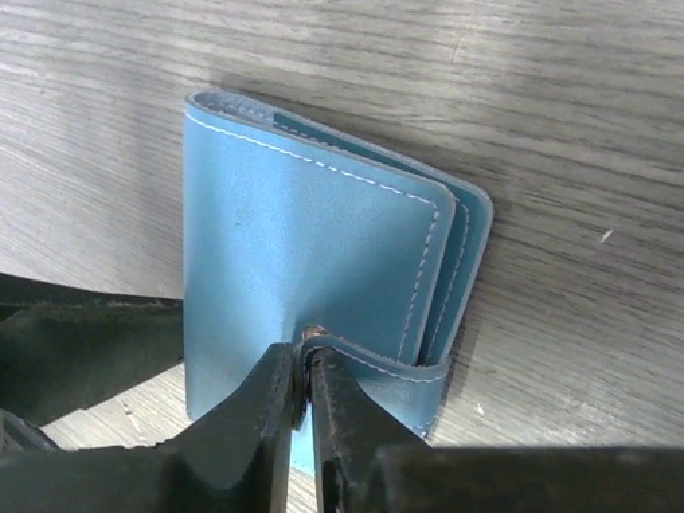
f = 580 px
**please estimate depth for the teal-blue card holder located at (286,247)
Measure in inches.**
Roughly 5.4in from the viewpoint.

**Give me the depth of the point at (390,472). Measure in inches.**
That's 1.5in.

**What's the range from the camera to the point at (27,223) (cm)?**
Estimated at 25.7cm.

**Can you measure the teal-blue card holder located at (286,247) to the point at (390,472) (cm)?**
Roughly 10.1cm.

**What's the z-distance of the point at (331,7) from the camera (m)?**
The point at (331,7) sits about 0.122m away.

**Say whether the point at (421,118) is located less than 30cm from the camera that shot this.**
yes

